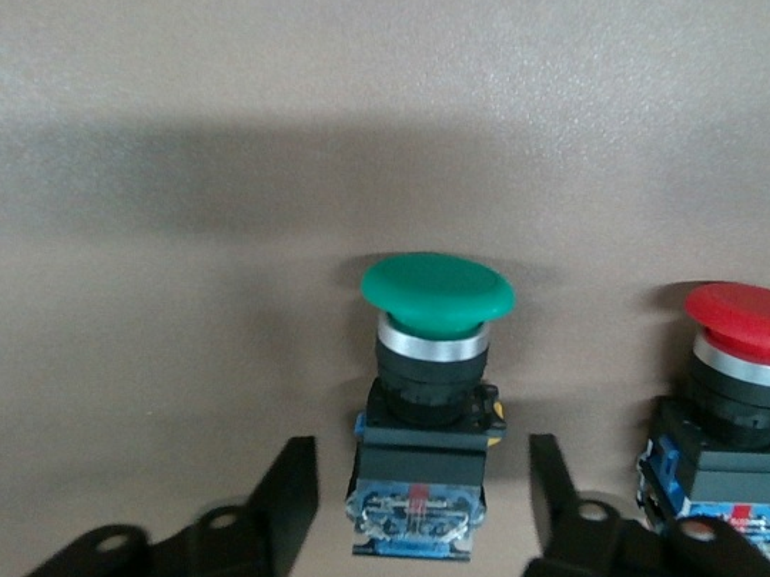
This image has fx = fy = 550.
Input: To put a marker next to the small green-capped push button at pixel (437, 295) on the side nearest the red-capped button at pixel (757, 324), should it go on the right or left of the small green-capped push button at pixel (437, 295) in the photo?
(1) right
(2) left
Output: (1)
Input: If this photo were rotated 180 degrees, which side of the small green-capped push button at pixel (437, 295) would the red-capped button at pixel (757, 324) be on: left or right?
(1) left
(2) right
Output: (1)
